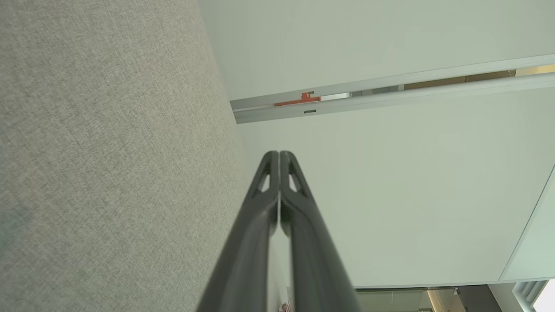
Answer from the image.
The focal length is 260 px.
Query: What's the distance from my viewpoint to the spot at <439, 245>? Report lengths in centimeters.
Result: I'd say 98.6 cm.
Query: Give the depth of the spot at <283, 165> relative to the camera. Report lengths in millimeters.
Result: Around 92 mm.
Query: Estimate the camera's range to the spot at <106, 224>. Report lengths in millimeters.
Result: It's 165 mm away.
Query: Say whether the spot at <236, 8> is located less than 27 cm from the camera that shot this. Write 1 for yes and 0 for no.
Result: 0
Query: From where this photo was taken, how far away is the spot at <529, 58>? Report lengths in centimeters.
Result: Somewhere near 59.8 cm.
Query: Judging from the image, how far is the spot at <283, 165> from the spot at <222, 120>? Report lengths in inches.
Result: Close to 11.6 in.
